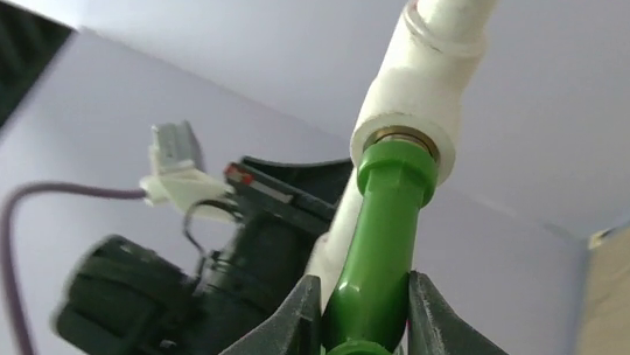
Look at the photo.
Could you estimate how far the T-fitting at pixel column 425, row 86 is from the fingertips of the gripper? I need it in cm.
The gap between the jaw tips and the T-fitting at pixel column 425, row 86 is about 7.0cm.
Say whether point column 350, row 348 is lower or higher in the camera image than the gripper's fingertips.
In the camera image, point column 350, row 348 appears lower than the gripper's fingertips.
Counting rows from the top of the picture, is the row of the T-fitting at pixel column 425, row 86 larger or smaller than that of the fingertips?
The row number is smaller for the T-fitting at pixel column 425, row 86.
